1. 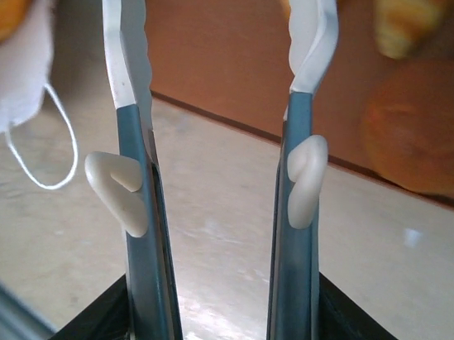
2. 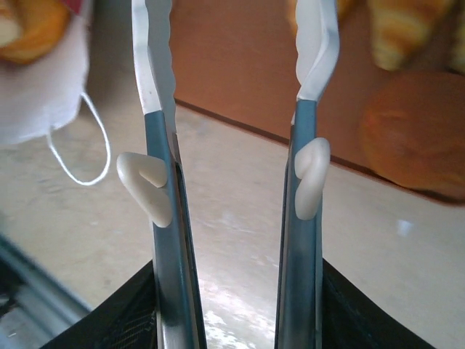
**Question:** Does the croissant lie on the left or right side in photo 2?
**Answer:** right

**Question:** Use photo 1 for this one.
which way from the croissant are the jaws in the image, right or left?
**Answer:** left

